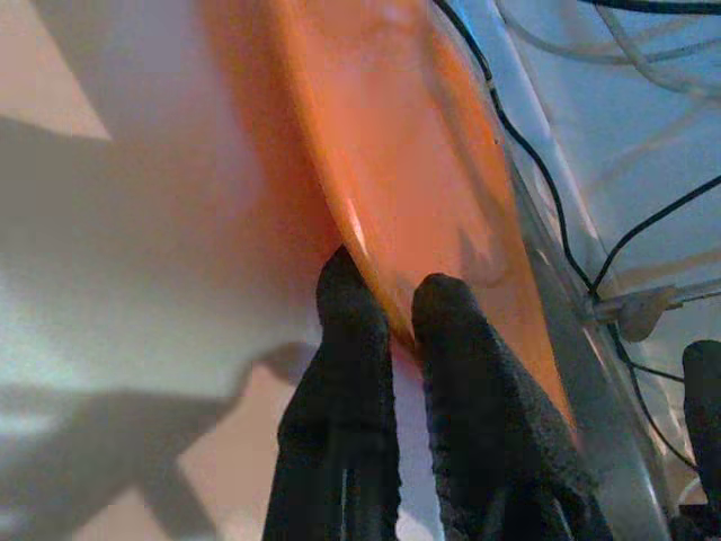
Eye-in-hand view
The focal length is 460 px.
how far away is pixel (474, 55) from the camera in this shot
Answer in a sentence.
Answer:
The camera sees pixel (474, 55) at a depth of 36.3 centimetres.
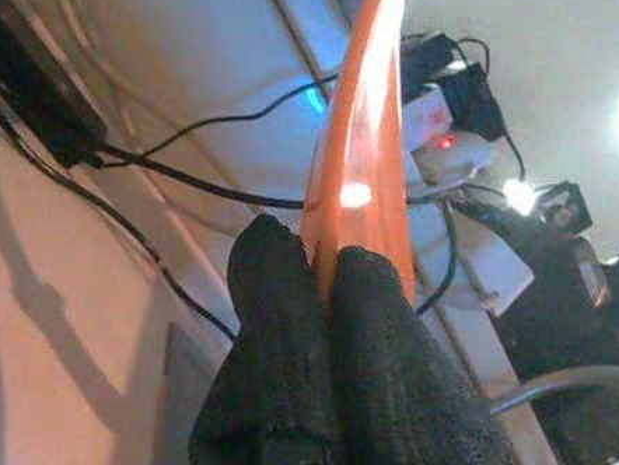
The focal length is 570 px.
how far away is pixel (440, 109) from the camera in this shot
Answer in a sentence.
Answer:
The camera sees pixel (440, 109) at a depth of 52.6 centimetres.
